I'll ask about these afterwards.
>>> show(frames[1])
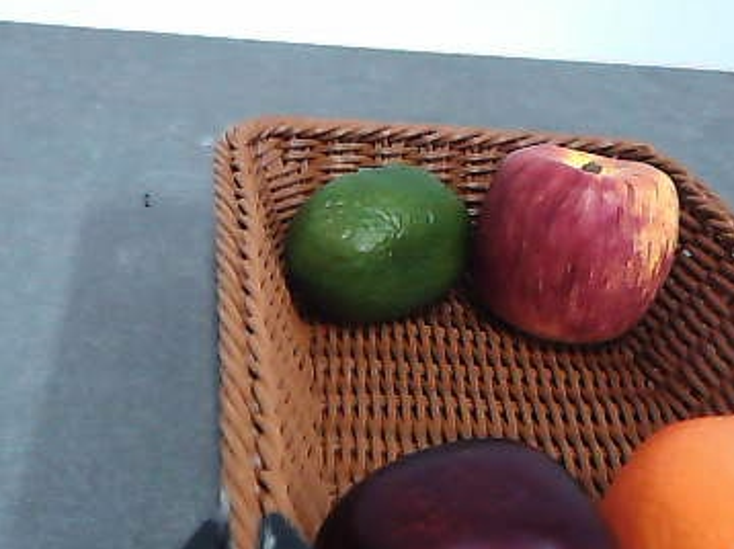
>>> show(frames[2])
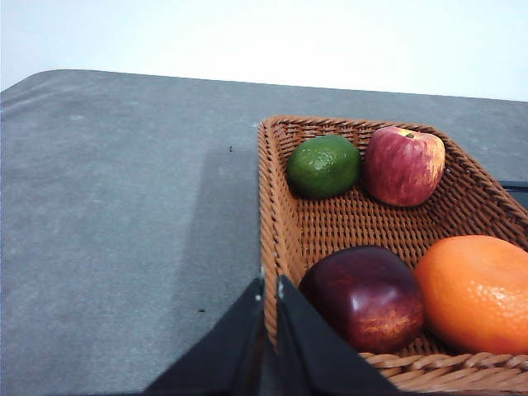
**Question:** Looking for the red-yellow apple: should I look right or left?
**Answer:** Right.

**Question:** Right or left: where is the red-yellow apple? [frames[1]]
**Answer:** Right.

